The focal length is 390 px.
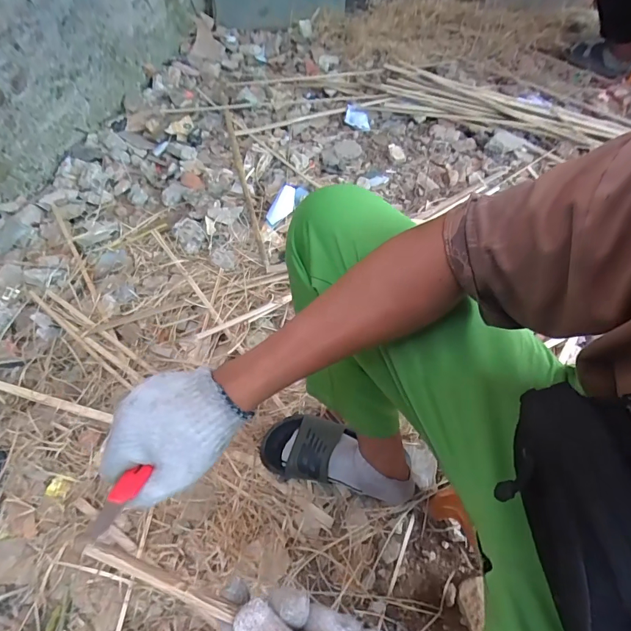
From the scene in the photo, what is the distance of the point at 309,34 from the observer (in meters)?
1.97

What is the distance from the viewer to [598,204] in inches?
9.23

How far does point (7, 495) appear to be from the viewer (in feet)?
2.35

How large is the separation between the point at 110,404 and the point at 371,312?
0.69 meters

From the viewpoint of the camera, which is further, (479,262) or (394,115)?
(394,115)

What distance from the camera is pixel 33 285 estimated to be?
1.01 m

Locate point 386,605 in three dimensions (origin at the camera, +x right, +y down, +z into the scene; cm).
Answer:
(11.8, 48.0, 64.6)

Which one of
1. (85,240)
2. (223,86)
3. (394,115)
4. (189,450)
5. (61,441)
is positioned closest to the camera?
(189,450)

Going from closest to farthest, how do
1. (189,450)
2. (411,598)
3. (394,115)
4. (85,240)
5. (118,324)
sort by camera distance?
1. (189,450)
2. (411,598)
3. (118,324)
4. (85,240)
5. (394,115)

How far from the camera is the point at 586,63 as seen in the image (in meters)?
1.55

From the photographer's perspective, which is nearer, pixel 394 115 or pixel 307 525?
pixel 307 525

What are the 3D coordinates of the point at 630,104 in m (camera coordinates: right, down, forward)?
(1.137, -0.762, 1.407)

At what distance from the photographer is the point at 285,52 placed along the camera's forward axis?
1939 mm

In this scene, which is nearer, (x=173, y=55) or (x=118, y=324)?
(x=118, y=324)

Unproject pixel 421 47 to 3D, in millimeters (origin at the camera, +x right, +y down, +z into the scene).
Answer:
(463, -1170, 1705)

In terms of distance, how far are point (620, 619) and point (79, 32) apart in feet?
6.36

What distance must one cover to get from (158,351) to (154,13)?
1.76 m

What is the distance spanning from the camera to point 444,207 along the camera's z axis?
1.10 m

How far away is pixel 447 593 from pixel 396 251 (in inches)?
23.47

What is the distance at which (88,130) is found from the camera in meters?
1.47

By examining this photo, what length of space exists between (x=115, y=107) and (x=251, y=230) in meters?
0.99

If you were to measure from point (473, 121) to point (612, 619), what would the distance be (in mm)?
1459

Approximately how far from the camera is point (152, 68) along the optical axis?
5.668 feet
